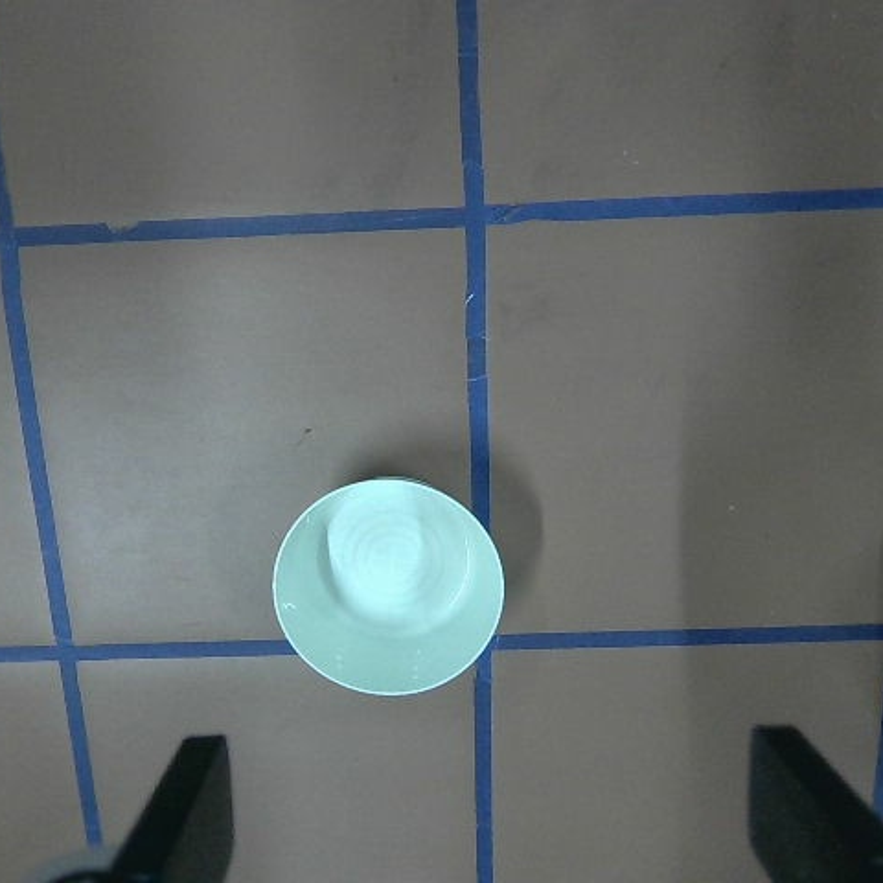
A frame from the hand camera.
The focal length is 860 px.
The lateral offset of the mint green bowl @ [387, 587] from the gripper fingertips is 32 mm to the left.
The estimated depth of the mint green bowl from the camera is 483 mm.
